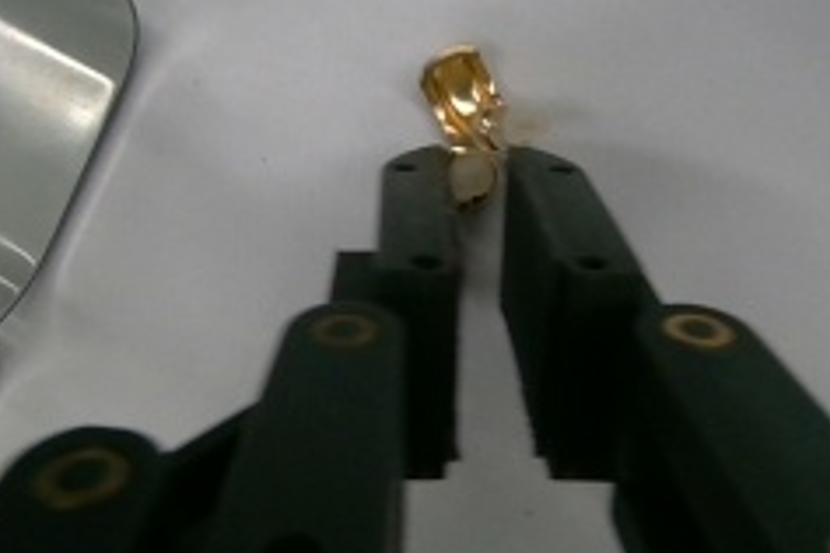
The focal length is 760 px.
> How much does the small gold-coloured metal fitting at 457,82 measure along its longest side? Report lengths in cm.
2.0
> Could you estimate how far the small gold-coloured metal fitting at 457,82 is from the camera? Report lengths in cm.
10.8
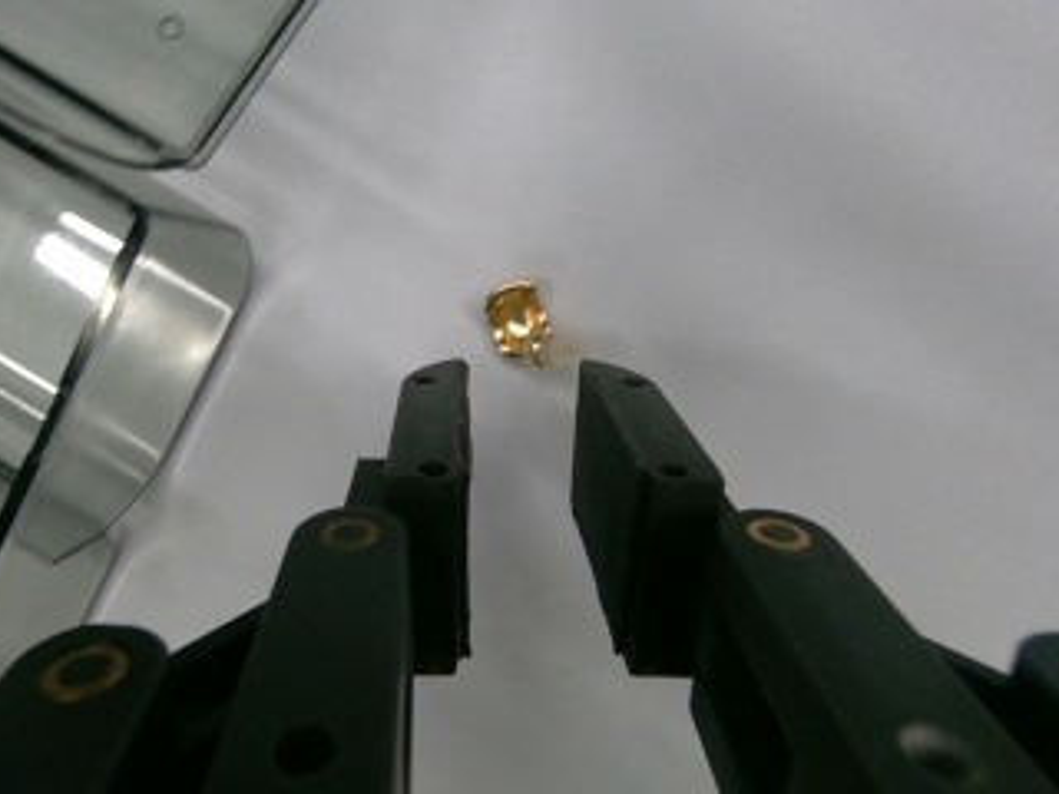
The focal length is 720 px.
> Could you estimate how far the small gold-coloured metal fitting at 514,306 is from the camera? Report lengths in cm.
12.3
